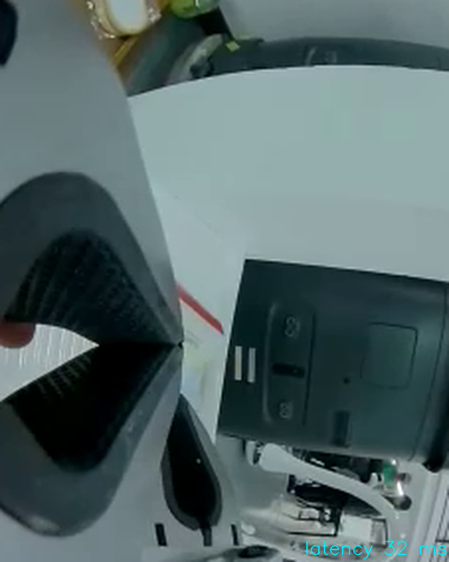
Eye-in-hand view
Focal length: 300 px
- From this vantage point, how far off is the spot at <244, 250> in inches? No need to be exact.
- 21 inches
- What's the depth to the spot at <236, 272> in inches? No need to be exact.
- 21 inches
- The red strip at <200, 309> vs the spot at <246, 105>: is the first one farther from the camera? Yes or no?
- yes
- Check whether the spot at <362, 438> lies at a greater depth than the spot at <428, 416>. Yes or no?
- yes
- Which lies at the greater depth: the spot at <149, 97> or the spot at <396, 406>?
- the spot at <396, 406>
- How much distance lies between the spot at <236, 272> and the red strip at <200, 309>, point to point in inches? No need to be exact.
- 4 inches
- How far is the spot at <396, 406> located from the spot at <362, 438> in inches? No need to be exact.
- 5 inches
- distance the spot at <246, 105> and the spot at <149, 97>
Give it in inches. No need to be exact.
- 8 inches
